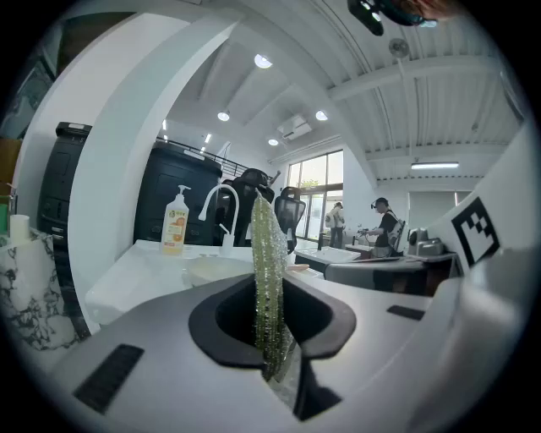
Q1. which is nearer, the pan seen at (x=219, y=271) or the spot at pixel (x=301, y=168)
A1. The pan seen at (x=219, y=271).

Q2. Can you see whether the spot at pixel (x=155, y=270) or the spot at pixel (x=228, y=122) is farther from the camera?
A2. The spot at pixel (x=228, y=122).

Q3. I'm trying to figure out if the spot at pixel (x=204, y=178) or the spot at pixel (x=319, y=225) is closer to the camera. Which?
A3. The spot at pixel (x=204, y=178).

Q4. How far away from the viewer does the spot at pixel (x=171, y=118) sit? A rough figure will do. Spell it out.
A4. Three hundred sixty centimetres.

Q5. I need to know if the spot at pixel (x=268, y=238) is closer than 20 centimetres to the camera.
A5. Yes.

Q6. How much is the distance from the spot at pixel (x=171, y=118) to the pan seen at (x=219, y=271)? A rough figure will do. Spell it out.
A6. Six hundred nineteen centimetres.

